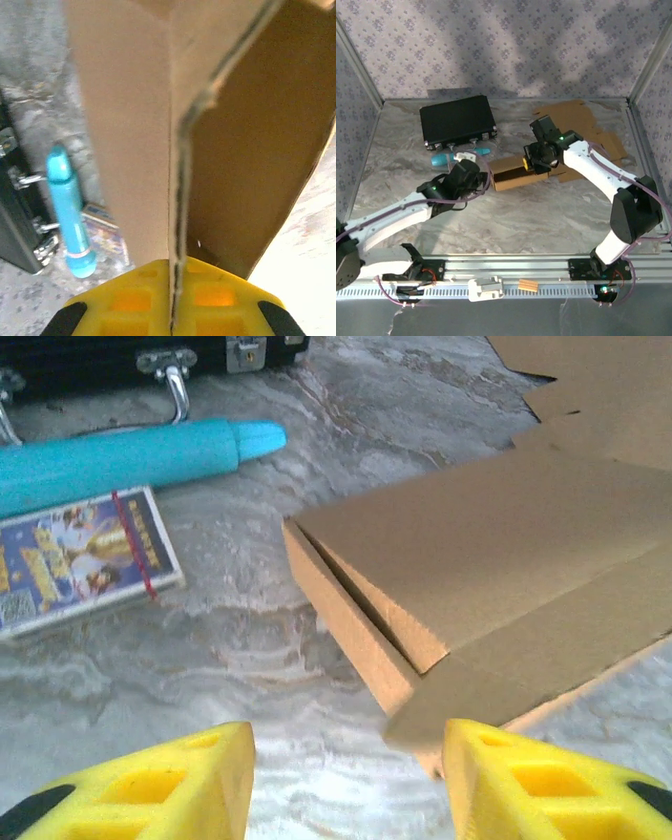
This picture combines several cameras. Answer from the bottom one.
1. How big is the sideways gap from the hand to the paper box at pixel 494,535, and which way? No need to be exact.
right 7 centimetres
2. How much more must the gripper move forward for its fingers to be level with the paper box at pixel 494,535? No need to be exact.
about 11 centimetres
